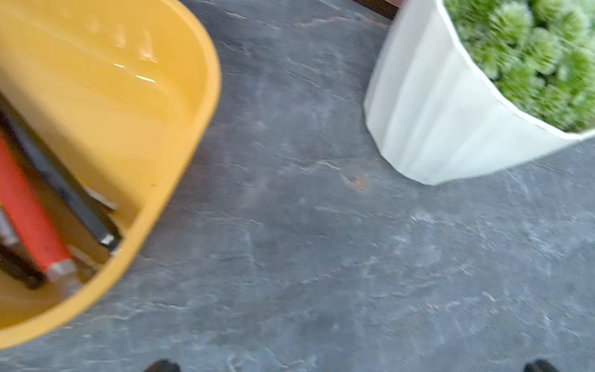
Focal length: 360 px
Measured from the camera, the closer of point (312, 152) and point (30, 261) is point (30, 261).
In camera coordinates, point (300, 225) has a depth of 241 mm.
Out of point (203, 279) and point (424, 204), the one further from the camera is point (424, 204).
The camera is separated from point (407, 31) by 200 mm.
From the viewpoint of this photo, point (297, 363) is 215 mm away.
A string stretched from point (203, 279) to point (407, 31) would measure 179 mm.
